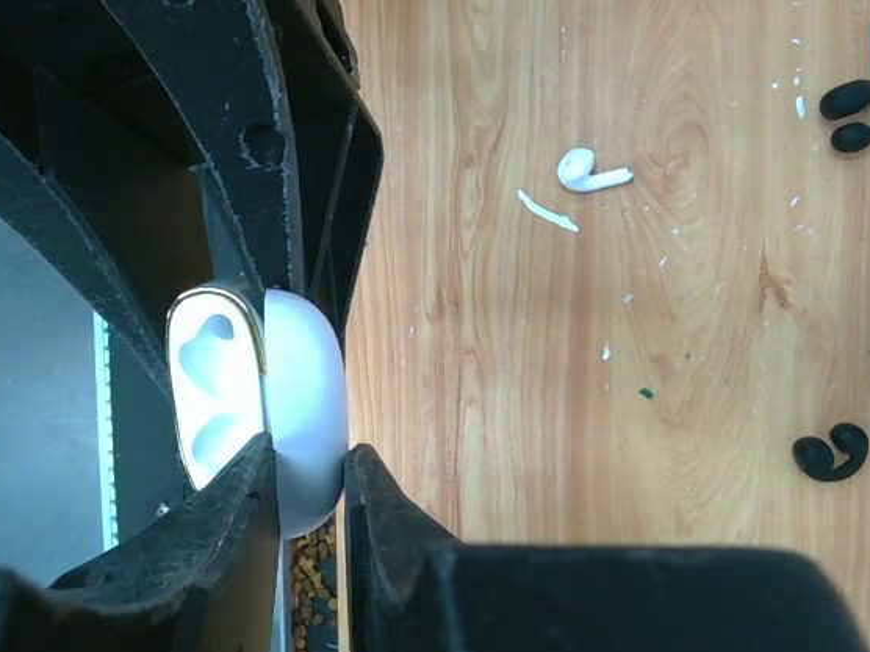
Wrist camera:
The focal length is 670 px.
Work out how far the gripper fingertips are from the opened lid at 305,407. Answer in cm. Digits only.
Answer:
1.1
